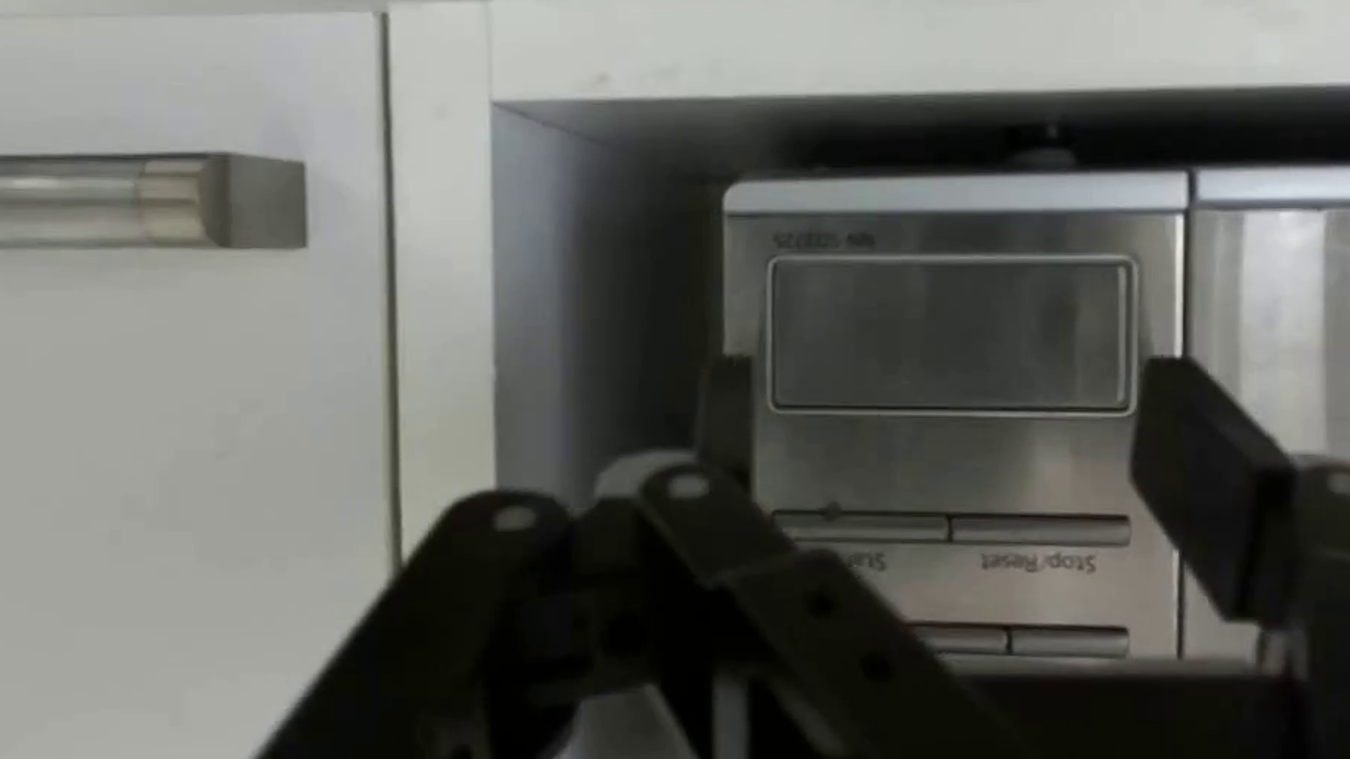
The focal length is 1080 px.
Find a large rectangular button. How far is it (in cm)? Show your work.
Location: (950, 335)
Edge pixels: (765, 333), (1132, 333)
Span in pixels = 1132 − 765 = 367 px
Actual span ≈ 6.9 cm
Distance = focal length × actual span ÷ span in pixels = 1080 × 6.9 ÷ 367 = 20.3 cm
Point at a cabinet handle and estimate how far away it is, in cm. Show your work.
Location: (43, 203)
Edge pixels: (48, 156), (48, 247)
Span in pixels = 247 − 156 = 91 px
Actual span ≈ 1.5 cm
Distance = focal length × actual span ÷ span in pixels = 1080 × 1.5 ÷ 91 = 17.8 cm
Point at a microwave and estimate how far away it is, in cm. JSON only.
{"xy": [957, 448], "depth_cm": 20.5}
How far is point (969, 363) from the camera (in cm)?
20.5
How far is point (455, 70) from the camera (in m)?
0.199
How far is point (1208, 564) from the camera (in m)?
0.140
